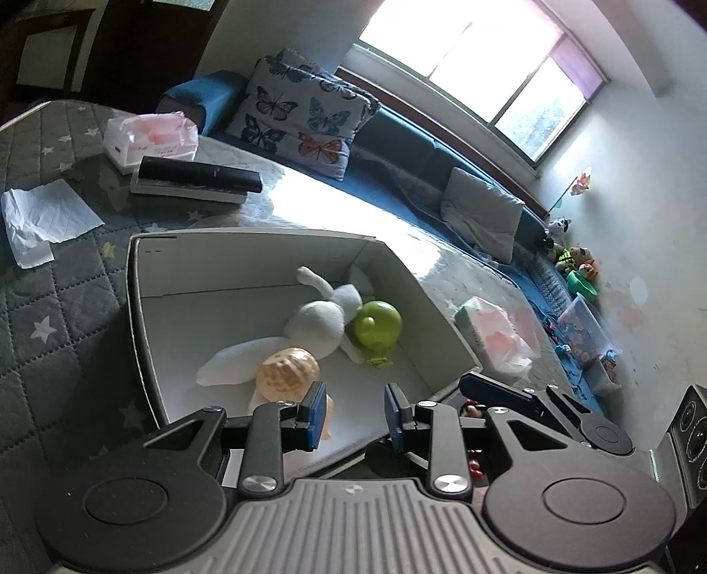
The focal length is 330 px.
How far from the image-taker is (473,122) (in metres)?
2.224

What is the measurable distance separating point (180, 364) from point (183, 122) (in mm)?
341

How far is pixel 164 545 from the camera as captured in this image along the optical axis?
0.039 m

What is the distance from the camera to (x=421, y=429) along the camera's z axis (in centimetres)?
10.2

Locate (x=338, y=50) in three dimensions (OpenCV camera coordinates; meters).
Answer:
(-0.100, -1.448, 1.400)

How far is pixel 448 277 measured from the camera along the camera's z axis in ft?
1.895

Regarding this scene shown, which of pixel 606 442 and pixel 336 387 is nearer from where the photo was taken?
pixel 606 442

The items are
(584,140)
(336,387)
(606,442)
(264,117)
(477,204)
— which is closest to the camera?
(606,442)

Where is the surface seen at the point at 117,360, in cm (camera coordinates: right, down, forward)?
(-17.8, 3.6, 19.6)

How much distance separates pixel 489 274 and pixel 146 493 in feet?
2.523

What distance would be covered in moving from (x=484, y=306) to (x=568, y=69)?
308.2 cm

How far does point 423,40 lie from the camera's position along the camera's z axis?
187.1 centimetres

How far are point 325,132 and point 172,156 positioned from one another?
1.226 meters

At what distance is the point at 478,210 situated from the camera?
1879mm

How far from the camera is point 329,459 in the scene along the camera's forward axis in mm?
172

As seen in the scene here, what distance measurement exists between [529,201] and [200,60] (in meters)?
2.628

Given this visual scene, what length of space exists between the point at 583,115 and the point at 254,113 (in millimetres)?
2904

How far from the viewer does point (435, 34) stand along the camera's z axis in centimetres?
183.1

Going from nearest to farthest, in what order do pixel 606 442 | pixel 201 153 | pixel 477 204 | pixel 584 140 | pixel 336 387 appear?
pixel 606 442 < pixel 336 387 < pixel 201 153 < pixel 477 204 < pixel 584 140

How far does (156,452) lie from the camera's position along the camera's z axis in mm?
64

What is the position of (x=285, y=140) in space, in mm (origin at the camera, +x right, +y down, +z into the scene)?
(-321, -777, 1326)

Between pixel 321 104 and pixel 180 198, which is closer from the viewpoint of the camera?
pixel 180 198

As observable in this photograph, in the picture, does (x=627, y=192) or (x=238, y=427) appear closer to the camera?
(x=238, y=427)
